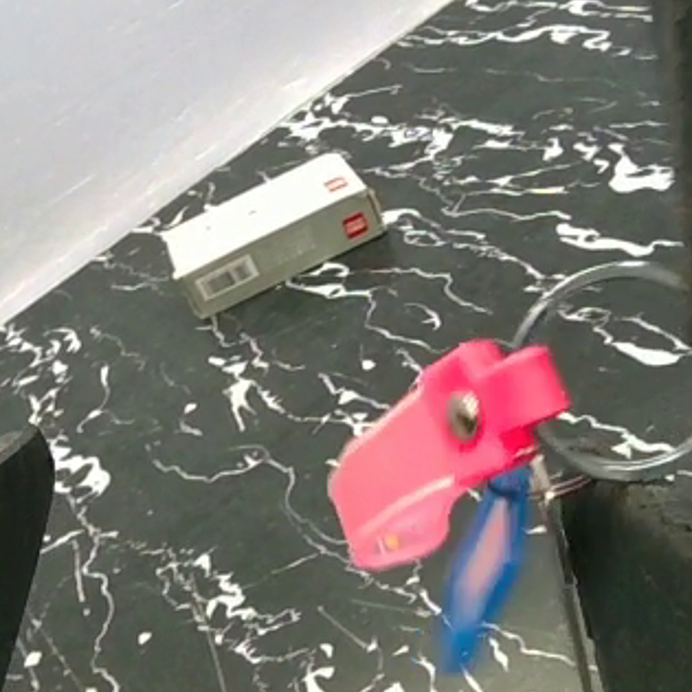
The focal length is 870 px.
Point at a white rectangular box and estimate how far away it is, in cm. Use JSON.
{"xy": [275, 238], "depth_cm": 46.1}
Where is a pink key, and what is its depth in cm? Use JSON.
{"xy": [449, 460], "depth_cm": 13.3}
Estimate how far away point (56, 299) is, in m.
0.555
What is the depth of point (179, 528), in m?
0.363
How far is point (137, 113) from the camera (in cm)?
60.2
